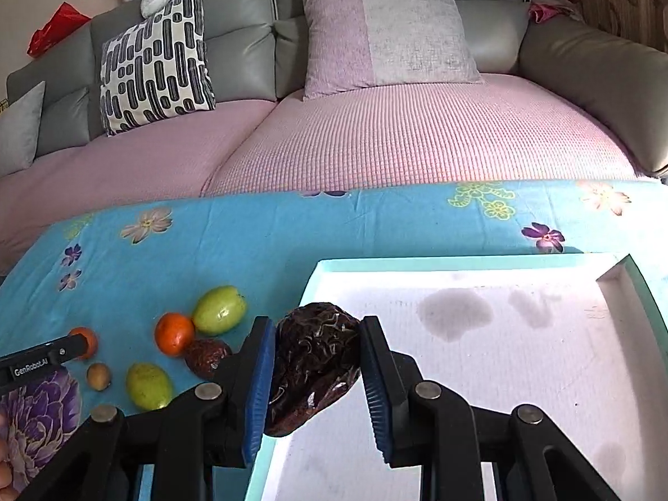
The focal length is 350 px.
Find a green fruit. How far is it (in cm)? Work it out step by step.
Position in the image: (219, 311)
Edge pixels: (205, 293), (231, 328)
Size in pixels = √((231 − 205)² + (328 − 293)²) = 44 px
Real size ≈ 3.7 cm
Distance = focal length × real size / size in pixels = 350 × 3.7 / 44 = 29.4 cm
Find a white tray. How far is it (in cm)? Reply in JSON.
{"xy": [568, 334], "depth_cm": 20.8}
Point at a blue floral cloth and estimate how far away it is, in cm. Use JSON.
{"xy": [106, 271], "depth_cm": 38.6}
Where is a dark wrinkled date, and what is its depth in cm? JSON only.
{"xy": [319, 349], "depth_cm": 11.5}
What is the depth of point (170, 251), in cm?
39.4
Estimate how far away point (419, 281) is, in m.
0.279
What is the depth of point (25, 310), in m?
0.350
